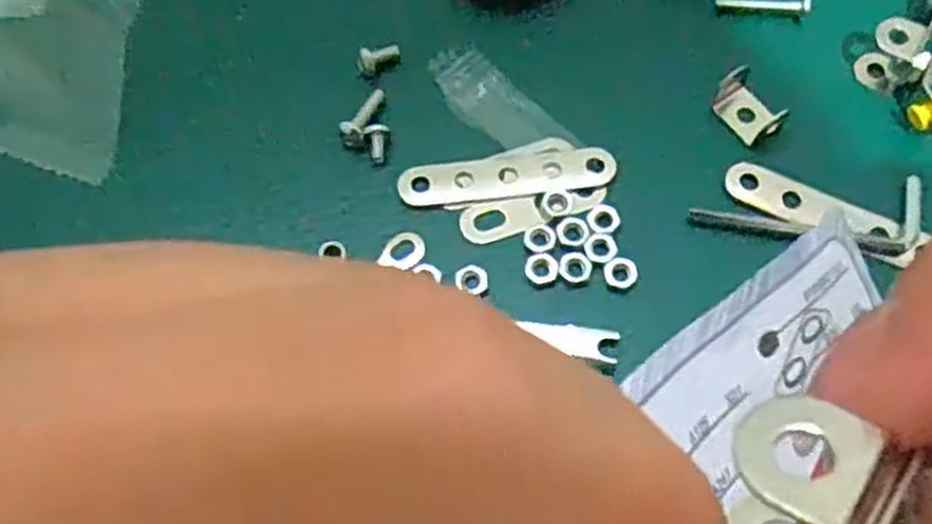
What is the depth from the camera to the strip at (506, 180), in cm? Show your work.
Edge pixels: (396, 190), (616, 163)
Real span across the view ≈ 5.0 cm
Apparent span = √((616 − 396)² + (190 − 163)²) = 222 px
Focal length ≈ 850 px
Distance from the camera = focal length × real span / apparent span = 850 × 5.0 / 222 = 19.1 cm
